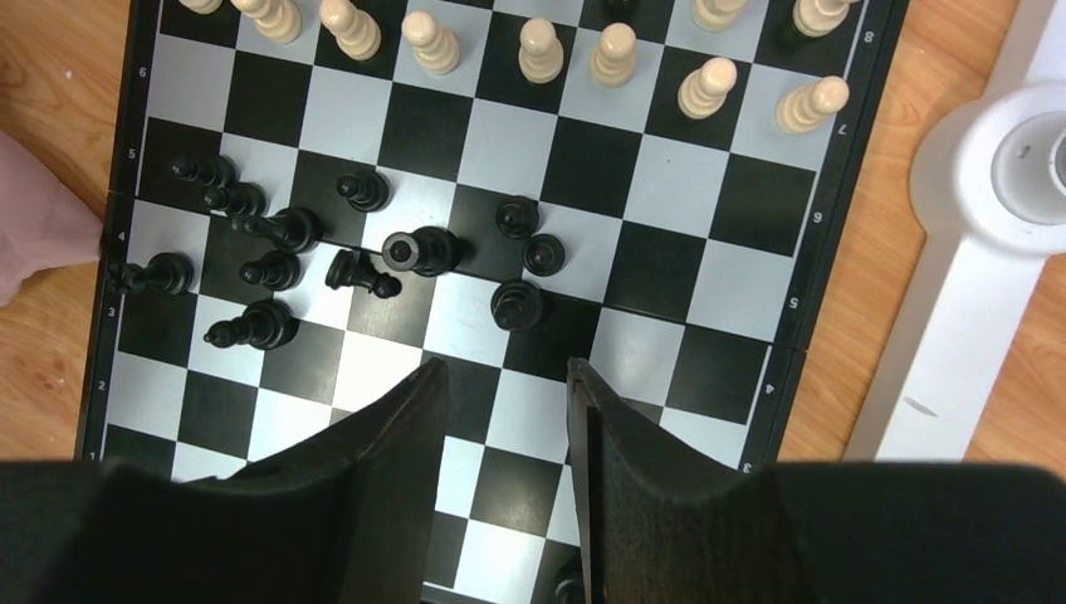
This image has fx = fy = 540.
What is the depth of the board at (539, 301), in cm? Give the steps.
Physical span: about 28.6 cm
Endpoints: (96, 301), (820, 301)
Span in the image = 820 - 96 = 724 px
Depth = focal length * physical span / span in the image = 540 * 28.6 / 724 = 21.3 cm
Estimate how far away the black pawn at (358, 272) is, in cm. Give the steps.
Physical span: about 2.5 cm
Endpoints: (330, 267), (399, 281)
Span in the image = sqrt((399 - 330)^2 + (281 - 267)^2) = 70 px
Depth = focal length * physical span / span in the image = 540 * 2.5 / 70 = 19.3 cm
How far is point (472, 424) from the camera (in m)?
0.212
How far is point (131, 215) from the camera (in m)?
0.216
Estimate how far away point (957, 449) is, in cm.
19.4
